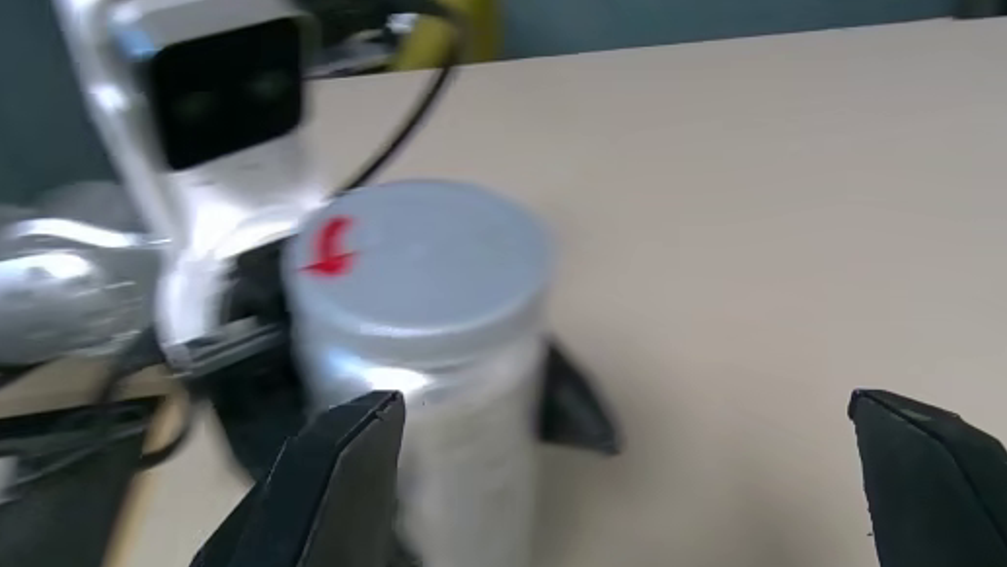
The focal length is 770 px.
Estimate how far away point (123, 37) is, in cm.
16.7
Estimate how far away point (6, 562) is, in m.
0.959
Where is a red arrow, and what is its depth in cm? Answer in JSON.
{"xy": [334, 262], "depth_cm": 14.8}
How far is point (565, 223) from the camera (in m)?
0.460
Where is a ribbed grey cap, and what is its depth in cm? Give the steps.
Pixel: (429, 271)
Edge pixels: (285, 273), (552, 273)
Apparent size = 552 − 285 = 267 px
True size ≈ 5.1 cm
Depth = focal length × true size / apparent size = 770 × 5.1 / 267 = 14.7 cm
